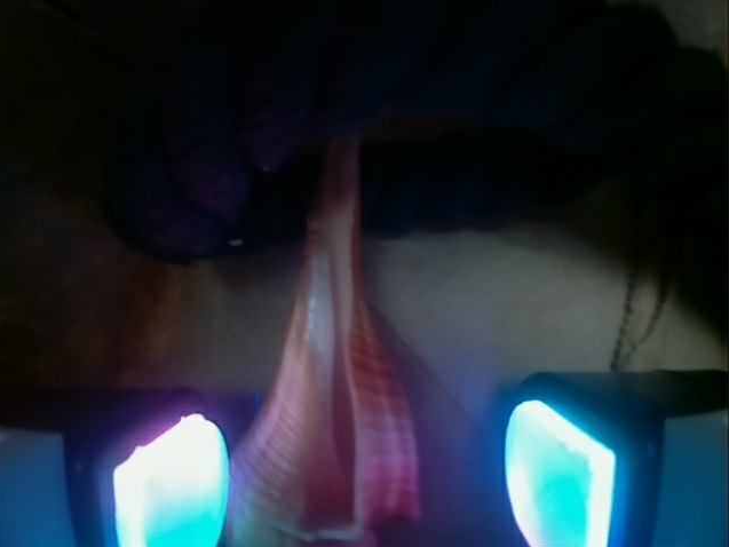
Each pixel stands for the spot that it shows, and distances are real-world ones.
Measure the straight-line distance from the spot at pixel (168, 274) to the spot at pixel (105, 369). 1.3 in
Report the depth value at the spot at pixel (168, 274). 3.9 in
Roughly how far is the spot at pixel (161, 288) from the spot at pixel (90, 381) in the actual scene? 1.4 in
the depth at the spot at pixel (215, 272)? 3.8 in
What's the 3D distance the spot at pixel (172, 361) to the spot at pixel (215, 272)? 1.0 in
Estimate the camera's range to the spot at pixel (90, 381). 3.9 in
